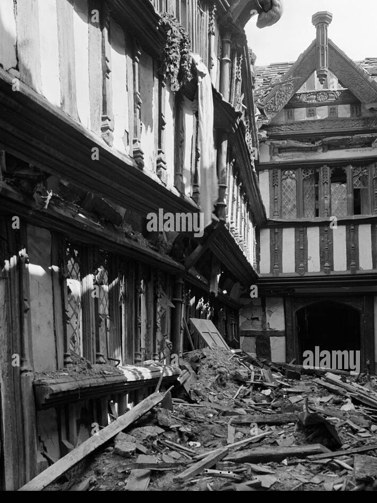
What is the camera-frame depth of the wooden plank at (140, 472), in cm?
512.5
